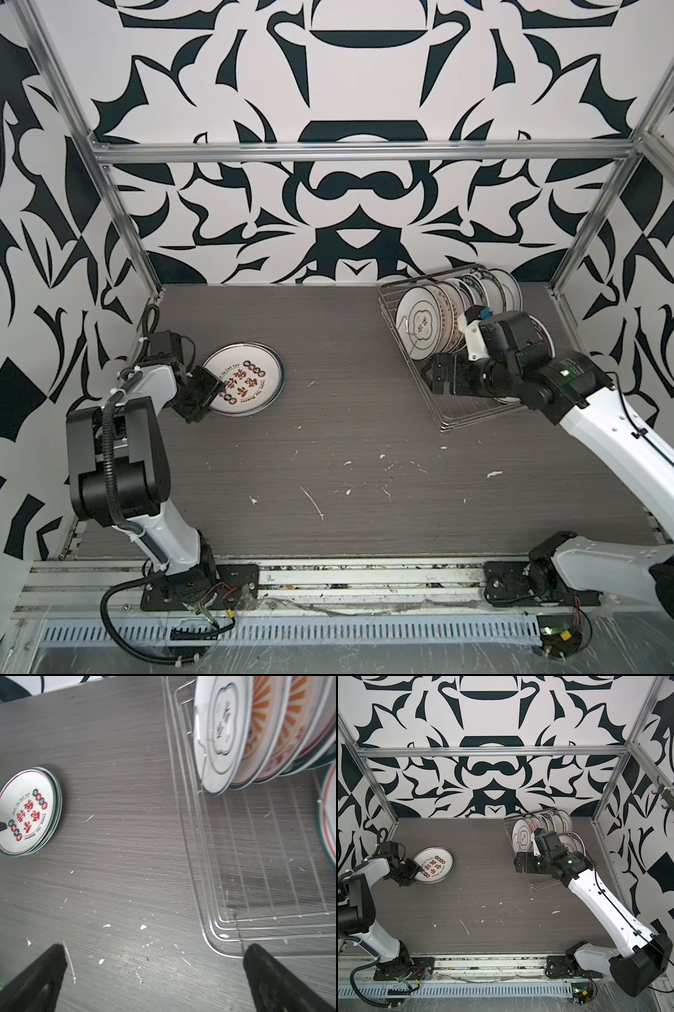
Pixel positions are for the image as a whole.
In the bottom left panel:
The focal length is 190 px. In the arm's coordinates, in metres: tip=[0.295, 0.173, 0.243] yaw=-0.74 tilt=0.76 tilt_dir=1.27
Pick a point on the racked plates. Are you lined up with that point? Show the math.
Racked plates: at (217, 734)
Where the gripper would land if it went straight down: (207, 907)
Gap right in the image ≈ 0.035 m
Gap up in the image ≈ 0.227 m
Image right, in the arm's axes = (cos(yaw), sin(yaw)) = (cos(-0.74), sin(-0.74)) = (0.738, -0.674)
Image up, in the arm's axes = (-sin(yaw), cos(yaw)) = (0.674, 0.738)
Move = gap right × image right + gap up × image up = 0.035 × (0.738, -0.674) + 0.227 × (0.674, 0.738) = (0.179, 0.144) m
Target = tip + move = (0.295, 0.173) + (0.179, 0.144) = (0.474, 0.317) m
Length of the move = √(0.179² + 0.144²) = 0.230 m
Lined up (within 0.02 m)? 0.230 ≥ 0.02, so no
